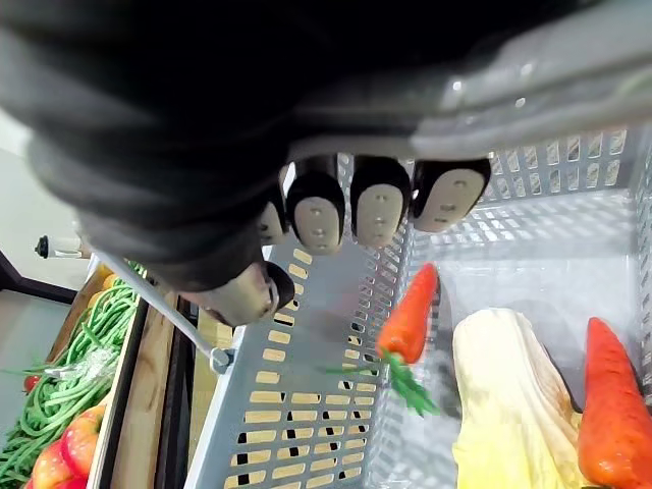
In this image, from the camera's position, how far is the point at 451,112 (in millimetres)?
63

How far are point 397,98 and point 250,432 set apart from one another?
0.639 feet

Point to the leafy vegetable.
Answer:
(509,406)

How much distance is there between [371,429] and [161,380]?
0.322 metres

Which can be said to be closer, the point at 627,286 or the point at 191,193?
the point at 191,193

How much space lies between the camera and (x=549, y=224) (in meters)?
0.265

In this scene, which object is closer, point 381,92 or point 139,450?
point 381,92

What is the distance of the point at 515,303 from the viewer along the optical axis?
0.261 meters

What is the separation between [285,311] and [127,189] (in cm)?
15.4

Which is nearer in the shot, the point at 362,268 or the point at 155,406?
the point at 362,268

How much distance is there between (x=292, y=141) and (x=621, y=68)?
0.061m

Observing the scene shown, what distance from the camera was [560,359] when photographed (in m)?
0.233

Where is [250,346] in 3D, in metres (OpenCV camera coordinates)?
(-0.042, 0.055, 0.187)

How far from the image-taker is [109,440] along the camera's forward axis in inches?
13.54

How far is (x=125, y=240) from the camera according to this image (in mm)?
70

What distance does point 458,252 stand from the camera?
303mm

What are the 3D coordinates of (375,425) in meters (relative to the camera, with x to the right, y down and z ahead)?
(0.051, 0.152, 0.276)

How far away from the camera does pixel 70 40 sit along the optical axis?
4.3cm
